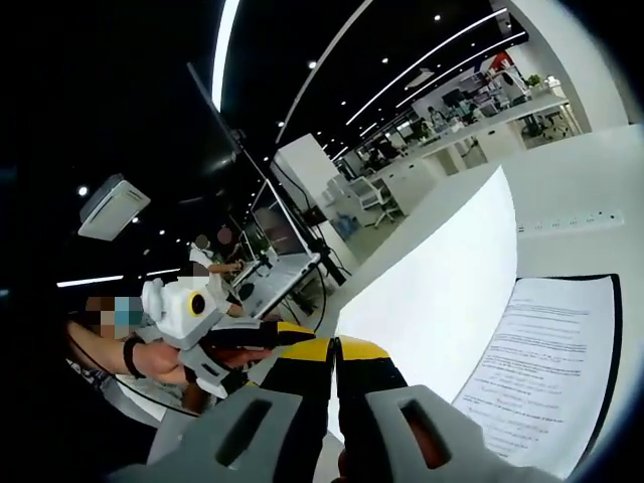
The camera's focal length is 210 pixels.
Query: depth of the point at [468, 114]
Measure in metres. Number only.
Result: 3.71
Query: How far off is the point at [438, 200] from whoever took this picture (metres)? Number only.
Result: 0.74
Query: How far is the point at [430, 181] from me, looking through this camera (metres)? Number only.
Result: 2.30
